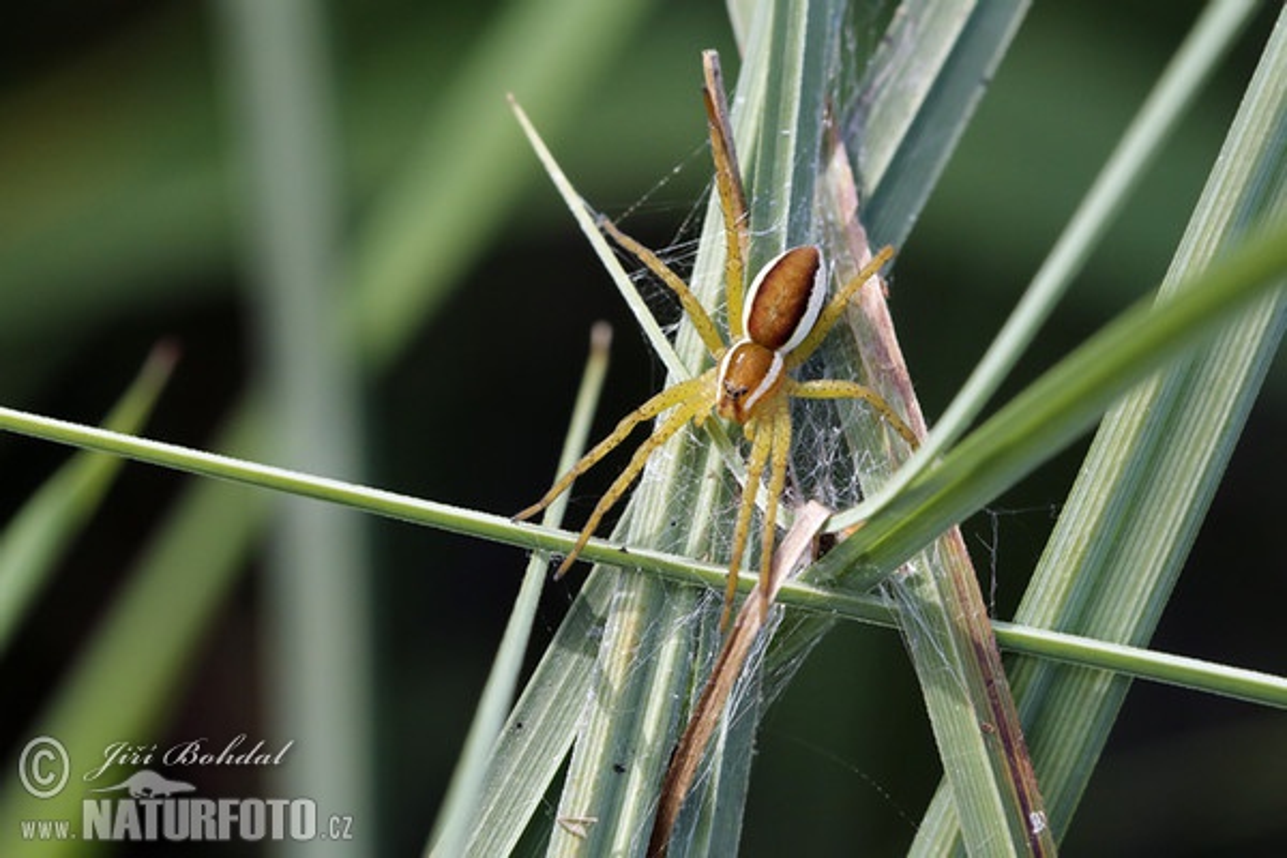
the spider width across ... 0.030 m
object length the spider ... 0.044 m
